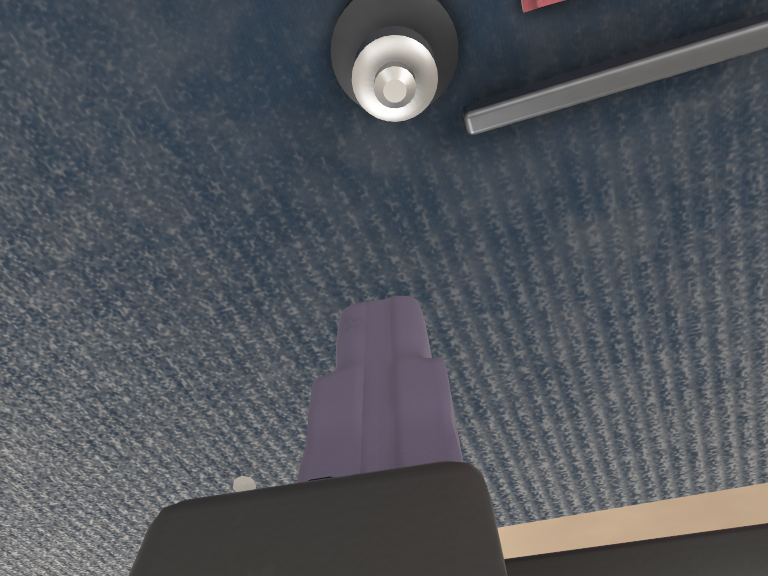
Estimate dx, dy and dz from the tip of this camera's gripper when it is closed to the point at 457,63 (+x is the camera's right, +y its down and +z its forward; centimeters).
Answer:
(4.4, -15.3, 21.5)

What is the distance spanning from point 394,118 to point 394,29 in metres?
0.04

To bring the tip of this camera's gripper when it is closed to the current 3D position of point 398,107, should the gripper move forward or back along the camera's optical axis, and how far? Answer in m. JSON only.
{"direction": "forward", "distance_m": 0.162}

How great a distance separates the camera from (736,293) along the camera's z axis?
47.6 cm

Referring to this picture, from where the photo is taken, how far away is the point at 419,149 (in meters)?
0.41

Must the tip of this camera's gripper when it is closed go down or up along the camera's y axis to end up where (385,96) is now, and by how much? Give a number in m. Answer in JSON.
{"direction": "up", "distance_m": 0.113}

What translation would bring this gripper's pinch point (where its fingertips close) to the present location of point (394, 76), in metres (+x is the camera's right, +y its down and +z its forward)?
(0.004, -0.122, 0.148)

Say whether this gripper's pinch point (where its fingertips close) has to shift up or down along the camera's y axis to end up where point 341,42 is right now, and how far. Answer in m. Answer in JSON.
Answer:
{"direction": "up", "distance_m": 0.158}

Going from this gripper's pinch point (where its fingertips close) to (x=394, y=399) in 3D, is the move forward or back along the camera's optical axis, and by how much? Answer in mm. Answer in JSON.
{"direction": "back", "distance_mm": 44}

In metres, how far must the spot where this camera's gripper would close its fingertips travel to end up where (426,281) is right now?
0.32

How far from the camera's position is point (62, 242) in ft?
1.49

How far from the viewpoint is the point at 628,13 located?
35.4cm

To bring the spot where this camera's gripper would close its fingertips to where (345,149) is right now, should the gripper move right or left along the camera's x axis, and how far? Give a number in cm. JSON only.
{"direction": "left", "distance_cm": 2.7}

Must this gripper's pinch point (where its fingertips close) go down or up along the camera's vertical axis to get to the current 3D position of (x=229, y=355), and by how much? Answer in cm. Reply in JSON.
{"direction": "down", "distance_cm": 4.3}

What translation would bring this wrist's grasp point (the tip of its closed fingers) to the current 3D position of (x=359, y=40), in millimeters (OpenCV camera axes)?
(-15, -158, 194)

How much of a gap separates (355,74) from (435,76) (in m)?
0.04

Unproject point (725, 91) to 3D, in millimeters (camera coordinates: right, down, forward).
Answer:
(215, -124, 381)

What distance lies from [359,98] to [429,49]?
4.5 cm

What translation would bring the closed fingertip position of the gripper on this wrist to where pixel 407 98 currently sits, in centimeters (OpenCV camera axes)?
(1.1, -11.3, 15.6)

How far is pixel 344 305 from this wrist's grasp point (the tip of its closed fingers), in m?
0.33
